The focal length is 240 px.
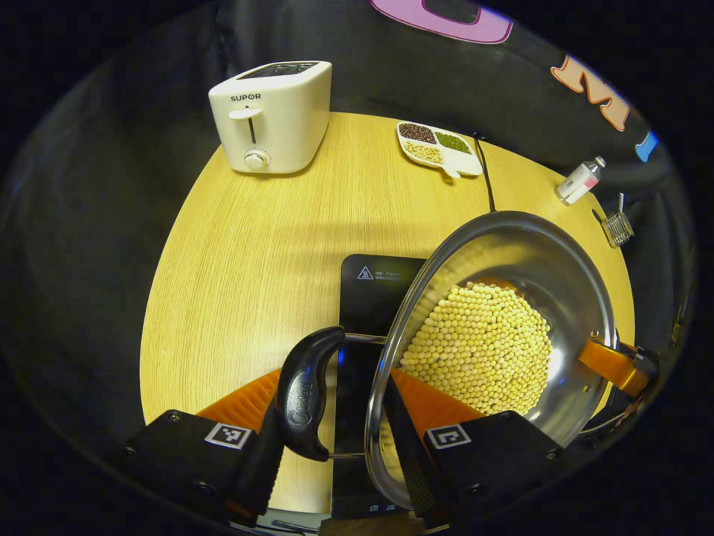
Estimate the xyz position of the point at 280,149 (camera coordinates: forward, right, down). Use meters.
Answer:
(0.245, -0.090, -0.165)

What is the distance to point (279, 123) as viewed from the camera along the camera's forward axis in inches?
8.12

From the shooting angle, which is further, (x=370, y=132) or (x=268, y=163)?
(x=370, y=132)

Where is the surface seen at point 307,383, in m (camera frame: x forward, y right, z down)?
(0.102, -0.023, 0.064)

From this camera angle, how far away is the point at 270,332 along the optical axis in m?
0.22

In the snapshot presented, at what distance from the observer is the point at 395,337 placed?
0.381 feet

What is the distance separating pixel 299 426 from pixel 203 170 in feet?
1.30

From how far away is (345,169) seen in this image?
1.074 feet

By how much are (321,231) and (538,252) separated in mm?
235

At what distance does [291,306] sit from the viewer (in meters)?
0.23

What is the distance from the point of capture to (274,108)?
183 millimetres

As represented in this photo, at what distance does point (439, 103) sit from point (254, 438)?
0.61m

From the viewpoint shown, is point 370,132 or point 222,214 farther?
point 370,132

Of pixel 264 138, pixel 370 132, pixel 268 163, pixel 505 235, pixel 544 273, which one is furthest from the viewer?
pixel 370 132

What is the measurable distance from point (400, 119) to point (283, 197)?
373 millimetres

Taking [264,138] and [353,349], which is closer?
[353,349]

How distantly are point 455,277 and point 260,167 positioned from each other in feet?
0.87

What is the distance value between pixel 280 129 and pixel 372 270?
0.20 meters

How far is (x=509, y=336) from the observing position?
0.599 ft

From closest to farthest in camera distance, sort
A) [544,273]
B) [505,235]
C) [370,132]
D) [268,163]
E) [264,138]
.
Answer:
1. [505,235]
2. [544,273]
3. [264,138]
4. [268,163]
5. [370,132]

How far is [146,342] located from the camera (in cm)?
18.3

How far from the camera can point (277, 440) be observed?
74 millimetres

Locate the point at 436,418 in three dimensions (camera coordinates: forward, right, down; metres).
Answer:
(0.080, 0.036, 0.073)
